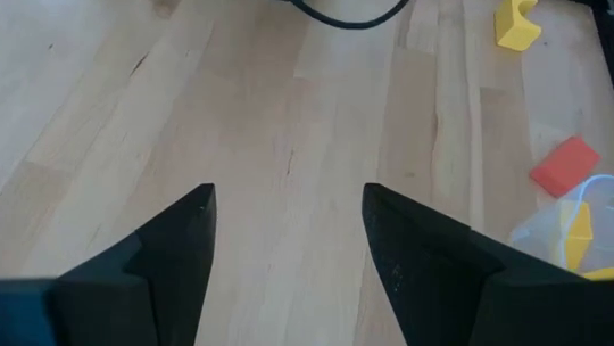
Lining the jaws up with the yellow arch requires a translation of 278 millimeters to the right and 45 millimeters up.
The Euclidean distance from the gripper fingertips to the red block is 352 millimeters.
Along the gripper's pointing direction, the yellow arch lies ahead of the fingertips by 331 millimeters.
